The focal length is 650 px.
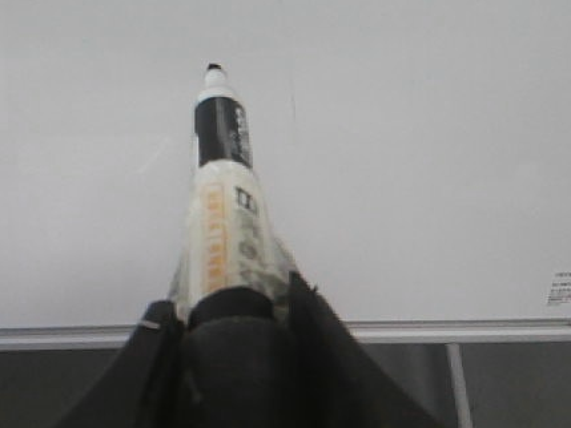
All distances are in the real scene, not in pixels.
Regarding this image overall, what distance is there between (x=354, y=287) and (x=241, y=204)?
0.276 metres

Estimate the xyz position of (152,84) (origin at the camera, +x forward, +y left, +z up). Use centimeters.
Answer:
(30.9, 6.4, 6.3)

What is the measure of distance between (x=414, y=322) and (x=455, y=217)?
0.082m

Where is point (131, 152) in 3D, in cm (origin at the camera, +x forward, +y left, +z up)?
(33.1, 7.9, 3.2)

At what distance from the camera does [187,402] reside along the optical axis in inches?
3.71

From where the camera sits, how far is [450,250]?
0.385m

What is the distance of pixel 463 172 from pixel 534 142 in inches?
1.43

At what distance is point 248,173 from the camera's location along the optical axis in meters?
0.143

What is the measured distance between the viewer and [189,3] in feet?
0.939

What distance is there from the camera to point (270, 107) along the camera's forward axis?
32.1cm

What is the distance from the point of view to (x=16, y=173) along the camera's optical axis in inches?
13.14

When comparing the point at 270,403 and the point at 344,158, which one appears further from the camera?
the point at 344,158

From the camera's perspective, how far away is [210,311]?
0.354 ft

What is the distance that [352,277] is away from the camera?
393 millimetres

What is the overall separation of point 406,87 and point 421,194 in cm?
6.6

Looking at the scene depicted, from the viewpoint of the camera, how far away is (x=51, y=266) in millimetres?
374

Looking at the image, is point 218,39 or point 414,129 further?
point 414,129

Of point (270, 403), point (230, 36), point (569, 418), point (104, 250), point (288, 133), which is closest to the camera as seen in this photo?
point (270, 403)

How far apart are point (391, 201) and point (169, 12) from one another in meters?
0.156

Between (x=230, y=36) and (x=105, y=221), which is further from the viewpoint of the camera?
(x=105, y=221)

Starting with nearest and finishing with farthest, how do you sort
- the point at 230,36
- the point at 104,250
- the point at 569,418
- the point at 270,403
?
the point at 270,403, the point at 230,36, the point at 104,250, the point at 569,418

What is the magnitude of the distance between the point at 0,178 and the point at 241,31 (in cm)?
15.1

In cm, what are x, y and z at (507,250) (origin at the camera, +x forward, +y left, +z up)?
(38.8, -12.5, -2.0)
